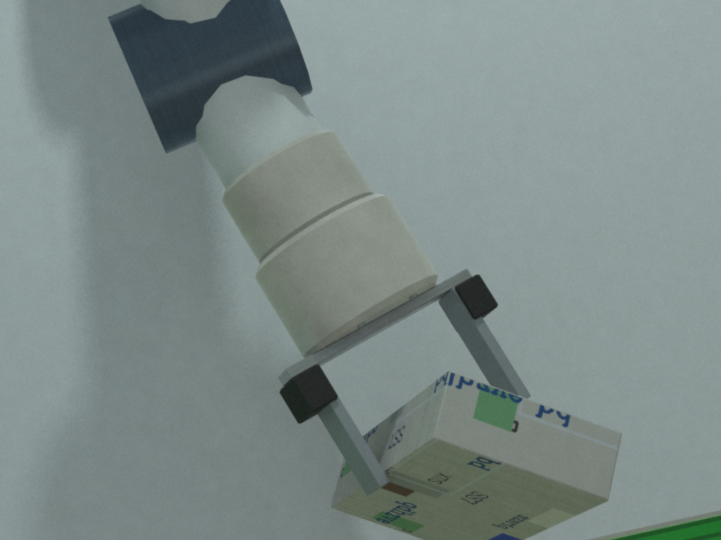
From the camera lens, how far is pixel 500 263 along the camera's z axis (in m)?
1.100

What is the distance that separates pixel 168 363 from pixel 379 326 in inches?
7.76

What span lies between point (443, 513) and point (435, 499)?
2.2 centimetres

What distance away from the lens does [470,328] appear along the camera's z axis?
3.151 ft

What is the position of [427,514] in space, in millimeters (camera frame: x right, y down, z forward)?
(36, 132, 962)

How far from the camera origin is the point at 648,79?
1.125 meters

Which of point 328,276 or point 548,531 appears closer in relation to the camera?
point 328,276

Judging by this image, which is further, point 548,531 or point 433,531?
point 548,531

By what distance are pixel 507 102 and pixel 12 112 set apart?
0.311 m

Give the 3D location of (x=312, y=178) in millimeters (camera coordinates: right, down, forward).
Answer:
(-25, -47, 925)

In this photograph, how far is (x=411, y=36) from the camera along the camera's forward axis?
113.3cm

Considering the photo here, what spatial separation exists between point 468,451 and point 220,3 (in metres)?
0.271

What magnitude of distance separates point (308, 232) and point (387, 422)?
0.365 feet

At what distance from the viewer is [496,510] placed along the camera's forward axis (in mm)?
925

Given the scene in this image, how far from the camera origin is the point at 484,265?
1.100 m

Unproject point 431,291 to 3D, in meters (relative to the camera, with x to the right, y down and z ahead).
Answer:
(0.038, 0.011, 0.956)

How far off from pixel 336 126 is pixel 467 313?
213mm

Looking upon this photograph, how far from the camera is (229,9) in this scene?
934 millimetres

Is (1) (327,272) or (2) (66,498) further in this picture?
(2) (66,498)

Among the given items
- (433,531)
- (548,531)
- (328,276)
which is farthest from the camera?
(548,531)

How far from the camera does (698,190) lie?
3.637 feet

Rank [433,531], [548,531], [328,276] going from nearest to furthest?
1. [328,276]
2. [433,531]
3. [548,531]

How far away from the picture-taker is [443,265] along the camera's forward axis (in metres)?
1.100
